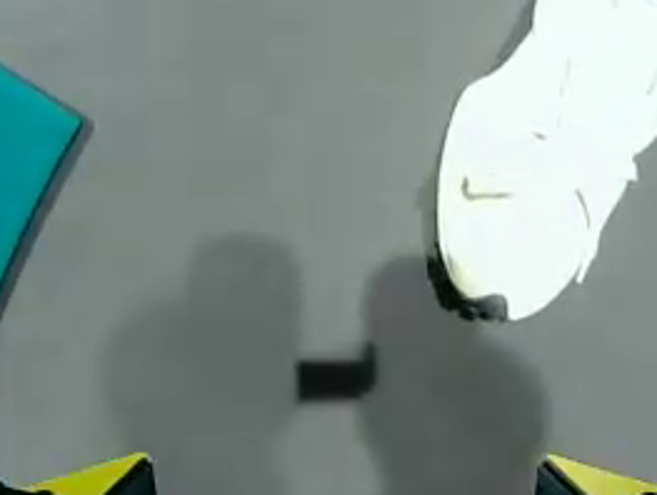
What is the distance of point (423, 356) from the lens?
327 millimetres

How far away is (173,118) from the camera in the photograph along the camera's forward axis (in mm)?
349

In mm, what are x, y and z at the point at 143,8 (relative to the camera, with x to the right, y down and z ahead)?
(-142, -181, 356)

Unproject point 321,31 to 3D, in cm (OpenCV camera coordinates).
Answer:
(-0.7, -15.0, 34.6)

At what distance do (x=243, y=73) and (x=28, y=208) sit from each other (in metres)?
0.183

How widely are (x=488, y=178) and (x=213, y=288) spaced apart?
0.608ft

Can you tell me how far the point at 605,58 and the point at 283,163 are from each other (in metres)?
0.207

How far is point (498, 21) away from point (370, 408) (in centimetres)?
28.1

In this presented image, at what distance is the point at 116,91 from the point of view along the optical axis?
0.353m

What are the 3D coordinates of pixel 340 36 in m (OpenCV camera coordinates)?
(0.007, -0.146, 0.345)

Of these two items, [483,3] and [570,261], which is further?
[483,3]

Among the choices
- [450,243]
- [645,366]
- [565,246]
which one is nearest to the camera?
[565,246]

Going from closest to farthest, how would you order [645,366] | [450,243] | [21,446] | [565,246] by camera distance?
[565,246] → [450,243] → [645,366] → [21,446]

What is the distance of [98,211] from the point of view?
348 mm

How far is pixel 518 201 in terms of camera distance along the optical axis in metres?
0.260

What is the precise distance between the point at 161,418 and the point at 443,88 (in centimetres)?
29.3

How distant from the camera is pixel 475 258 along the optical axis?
276mm

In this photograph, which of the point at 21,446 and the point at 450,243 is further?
the point at 21,446

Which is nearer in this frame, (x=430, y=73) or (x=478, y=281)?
(x=478, y=281)

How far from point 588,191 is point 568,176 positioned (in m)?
0.014

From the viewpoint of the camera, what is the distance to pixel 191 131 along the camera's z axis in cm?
34.7

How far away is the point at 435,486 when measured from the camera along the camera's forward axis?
320mm

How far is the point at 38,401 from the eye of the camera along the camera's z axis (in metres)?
0.343
